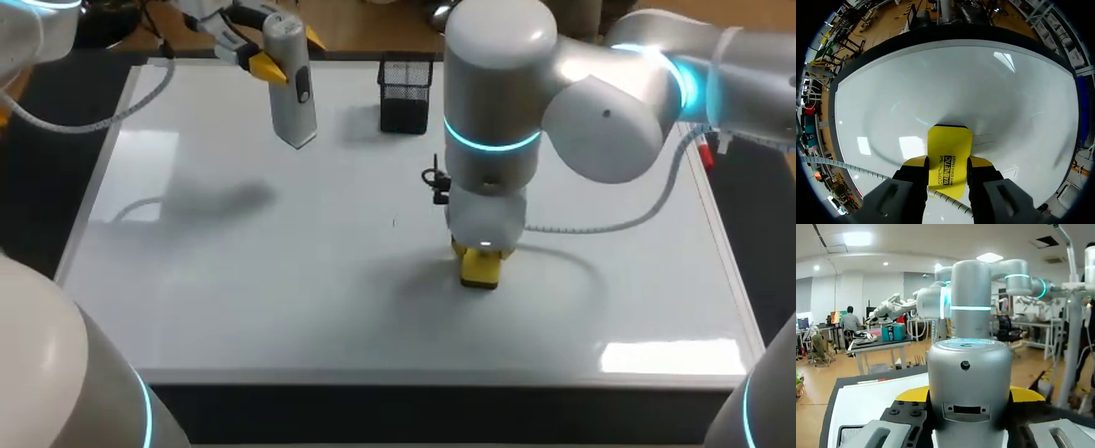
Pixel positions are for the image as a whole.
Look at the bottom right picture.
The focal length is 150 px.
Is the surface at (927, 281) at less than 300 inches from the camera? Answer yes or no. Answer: Yes.
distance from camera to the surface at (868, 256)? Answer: Roughly 313.7 centimeters.
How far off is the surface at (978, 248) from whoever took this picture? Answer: Roughly 318.6 centimeters.
